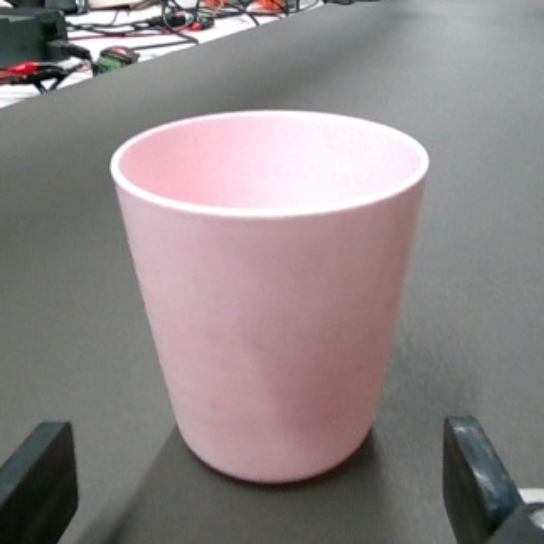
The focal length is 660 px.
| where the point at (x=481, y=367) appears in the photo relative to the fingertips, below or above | Above. |
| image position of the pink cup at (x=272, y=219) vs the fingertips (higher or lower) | Higher. |
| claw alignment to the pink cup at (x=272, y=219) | Right: 0 cm; up: 7 cm. |
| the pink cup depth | 13 cm. |
